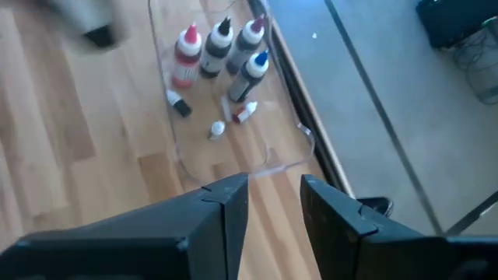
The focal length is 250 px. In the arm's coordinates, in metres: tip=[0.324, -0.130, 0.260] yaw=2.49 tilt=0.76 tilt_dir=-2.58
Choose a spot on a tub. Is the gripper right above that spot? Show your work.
Tub: pixel (205, 102)
Where the gripper would land: (199, 215)
Error right in the image: about -0.005 m, ignoring height (the point only appears right of the landing spot because of the viewpoint)
Error up in the image: about 0.172 m
Image right, in the arm's axes = (cos(yaw), sin(yaw)) = (cos(2.49), sin(2.49)) = (-0.795, 0.606)
Image up, in the arm's axes = (-sin(yaw), cos(yaw)) = (-0.606, -0.795)
Move = error right * image right + error up * image up = -0.005 * (-0.795, 0.606) + 0.172 * (-0.606, -0.795) = (-0.100, -0.140) m
Goal = tip + move = (0.324, -0.130) + (-0.100, -0.140) = (0.224, -0.270) m
Length of the move = sqrt((-0.100)^2 + (-0.140)^2) = 0.172 m
Lined up (within 0.02 m)? 0.172 >= 0.02, so no
